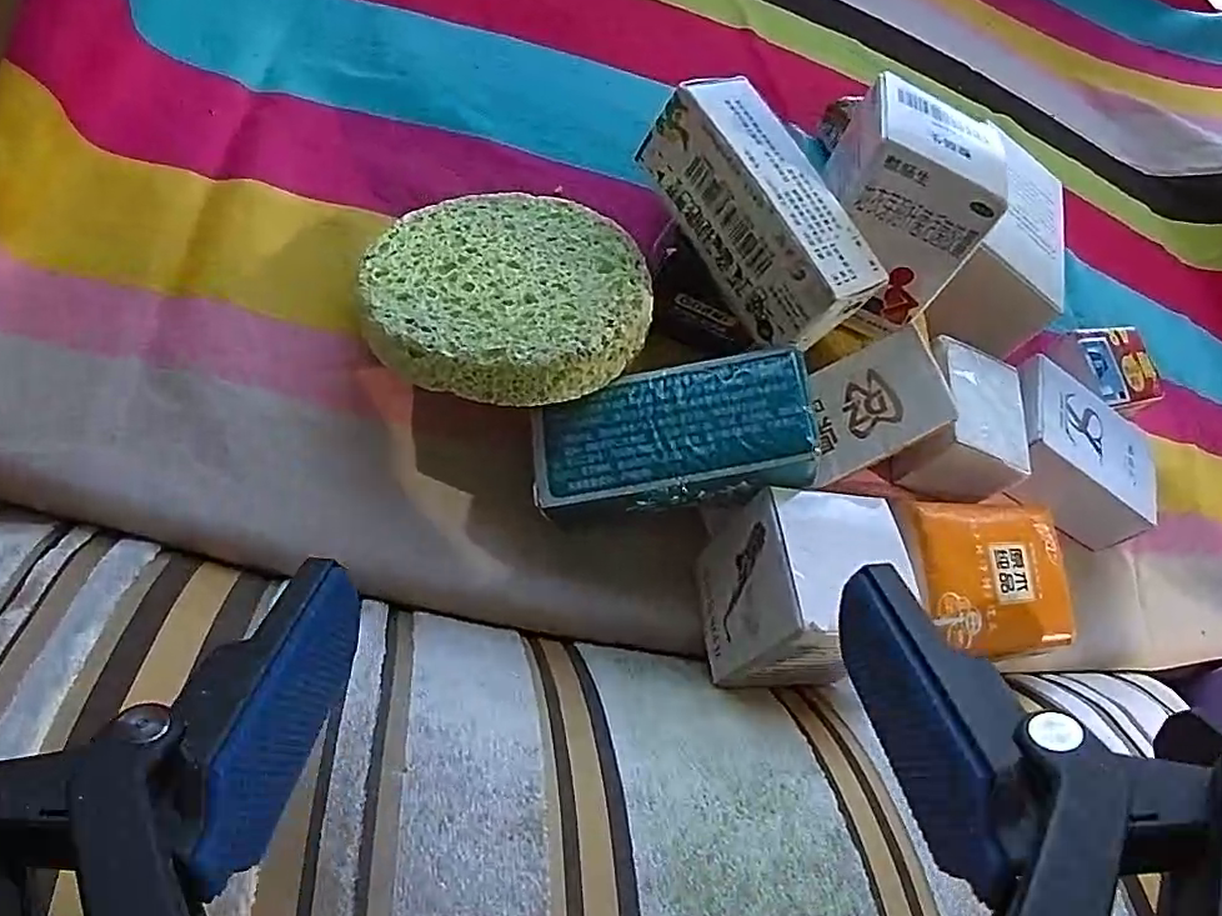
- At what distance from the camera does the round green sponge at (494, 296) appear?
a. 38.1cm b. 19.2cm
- b.
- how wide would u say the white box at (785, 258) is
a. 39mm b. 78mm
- a.
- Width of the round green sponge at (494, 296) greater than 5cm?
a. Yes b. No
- a.
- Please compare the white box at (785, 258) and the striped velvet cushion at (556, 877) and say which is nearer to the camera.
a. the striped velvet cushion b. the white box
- a.
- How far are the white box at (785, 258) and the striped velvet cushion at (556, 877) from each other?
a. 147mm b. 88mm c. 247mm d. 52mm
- a.
